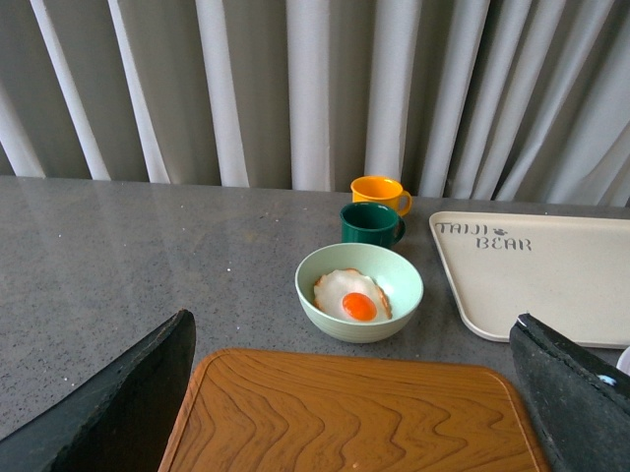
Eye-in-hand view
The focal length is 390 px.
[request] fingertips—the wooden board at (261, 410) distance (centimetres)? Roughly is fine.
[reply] 26
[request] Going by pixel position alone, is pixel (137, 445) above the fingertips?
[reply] no
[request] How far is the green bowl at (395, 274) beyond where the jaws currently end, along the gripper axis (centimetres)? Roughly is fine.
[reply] 28
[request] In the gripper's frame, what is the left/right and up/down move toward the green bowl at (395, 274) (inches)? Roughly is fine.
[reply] 3 right and 7 down
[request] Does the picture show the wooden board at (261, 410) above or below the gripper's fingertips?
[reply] below
